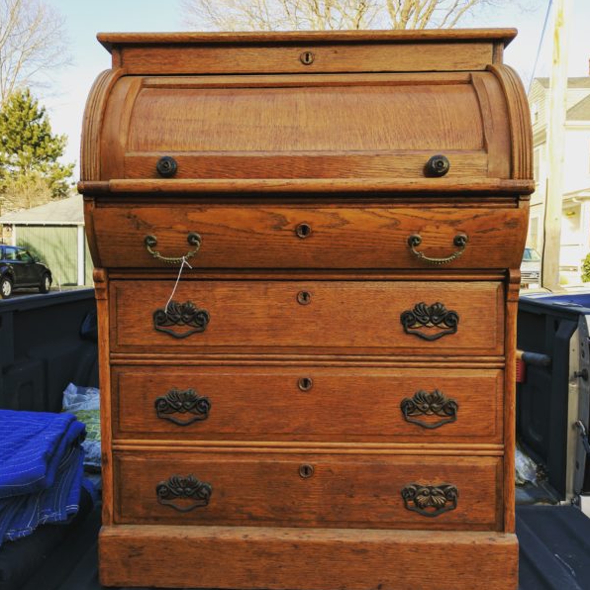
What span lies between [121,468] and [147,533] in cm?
24

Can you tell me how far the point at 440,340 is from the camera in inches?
74.8

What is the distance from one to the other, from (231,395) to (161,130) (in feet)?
3.02

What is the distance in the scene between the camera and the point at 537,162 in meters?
26.4

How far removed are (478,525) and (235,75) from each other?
1809 millimetres

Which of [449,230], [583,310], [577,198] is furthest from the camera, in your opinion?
[577,198]

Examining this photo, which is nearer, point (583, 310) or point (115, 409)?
point (115, 409)

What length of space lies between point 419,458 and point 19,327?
6.88 feet

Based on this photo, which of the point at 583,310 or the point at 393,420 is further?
the point at 583,310

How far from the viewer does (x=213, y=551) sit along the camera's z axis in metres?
1.92

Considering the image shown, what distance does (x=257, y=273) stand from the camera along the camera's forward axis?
6.26 feet

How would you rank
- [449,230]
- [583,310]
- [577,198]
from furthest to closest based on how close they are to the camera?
[577,198]
[583,310]
[449,230]

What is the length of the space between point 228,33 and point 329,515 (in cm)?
174

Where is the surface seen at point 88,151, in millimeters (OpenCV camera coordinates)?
(-664, -460, 1823)

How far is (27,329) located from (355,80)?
6.91 feet

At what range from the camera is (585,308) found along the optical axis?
2553 mm

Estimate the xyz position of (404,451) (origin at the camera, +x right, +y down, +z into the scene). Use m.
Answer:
(0.37, 0.53, 1.92)

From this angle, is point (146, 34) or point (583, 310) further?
point (583, 310)

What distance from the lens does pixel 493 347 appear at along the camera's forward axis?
189 cm

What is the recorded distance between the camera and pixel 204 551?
6.29 ft

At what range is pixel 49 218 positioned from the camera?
24.5 m

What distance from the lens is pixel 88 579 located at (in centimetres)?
195

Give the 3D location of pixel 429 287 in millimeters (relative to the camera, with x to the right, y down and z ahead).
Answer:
(447, -25, 1890)
